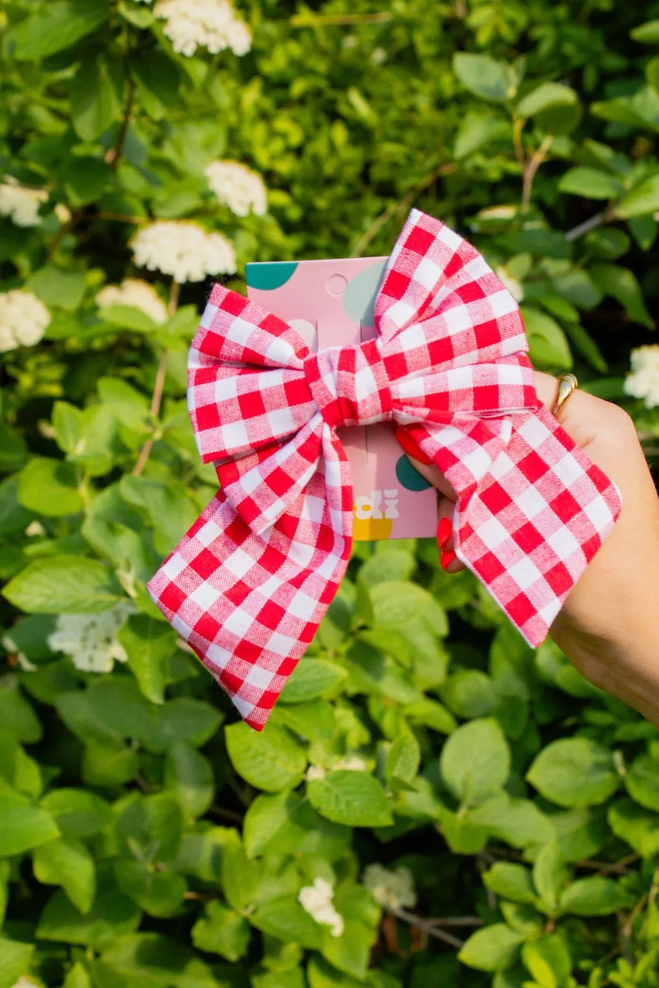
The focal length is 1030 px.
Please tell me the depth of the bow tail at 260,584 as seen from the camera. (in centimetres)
roughly 40.1 centimeters
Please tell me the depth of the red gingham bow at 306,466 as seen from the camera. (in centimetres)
roughly 39.5 centimeters
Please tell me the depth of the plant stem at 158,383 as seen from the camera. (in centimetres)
roughly 65.8 centimeters
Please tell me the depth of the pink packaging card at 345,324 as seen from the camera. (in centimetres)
roughly 41.4 centimeters
